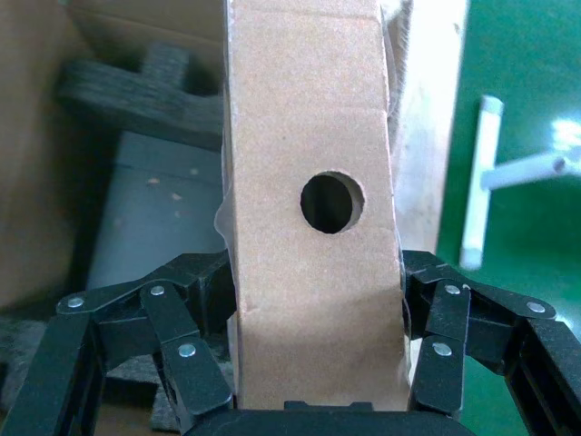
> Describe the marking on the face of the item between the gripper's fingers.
A single round hole
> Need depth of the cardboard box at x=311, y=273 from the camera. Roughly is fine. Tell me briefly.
Maybe 118 mm.
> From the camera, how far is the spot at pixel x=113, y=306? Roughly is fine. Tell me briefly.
It's 103 mm away.
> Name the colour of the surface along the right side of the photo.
The surface on the right is green.
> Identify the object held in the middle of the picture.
It is a cardboard box.
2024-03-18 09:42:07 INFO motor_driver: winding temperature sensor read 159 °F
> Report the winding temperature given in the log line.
The winding temperature was 159 °F.
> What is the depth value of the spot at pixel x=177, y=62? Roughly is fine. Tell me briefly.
It's 392 mm away.
